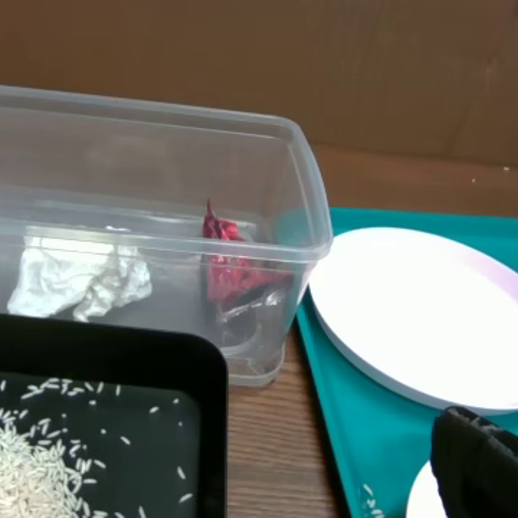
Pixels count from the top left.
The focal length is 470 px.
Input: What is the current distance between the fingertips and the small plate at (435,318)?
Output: 30.9 cm.
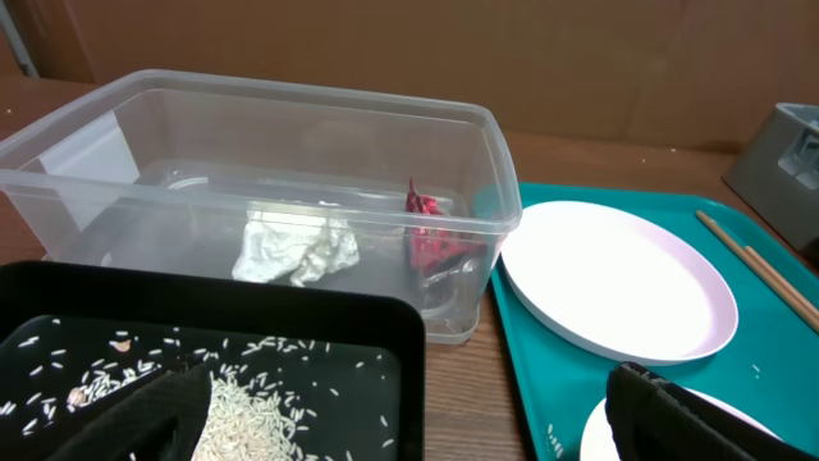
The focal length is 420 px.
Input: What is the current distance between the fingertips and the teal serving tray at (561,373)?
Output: 22.3 cm.
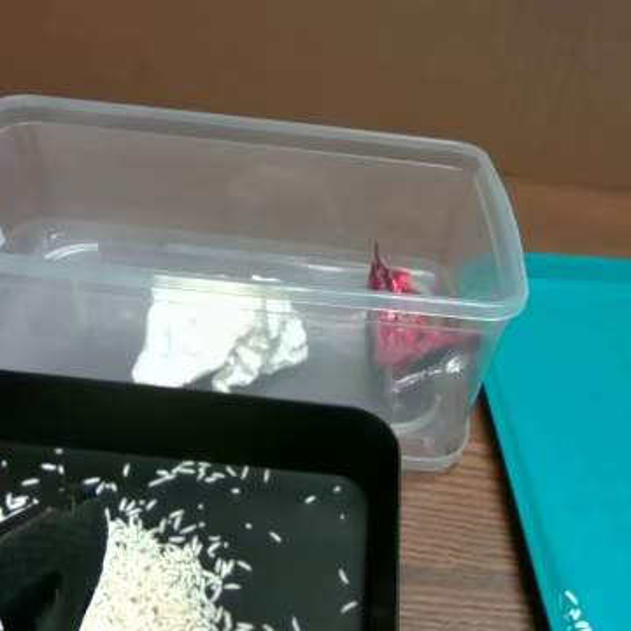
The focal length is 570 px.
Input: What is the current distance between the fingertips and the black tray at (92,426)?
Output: 22.2 cm.
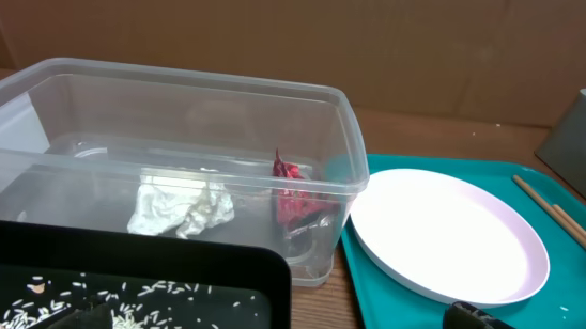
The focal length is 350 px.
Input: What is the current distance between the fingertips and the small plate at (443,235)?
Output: 30.9 cm.
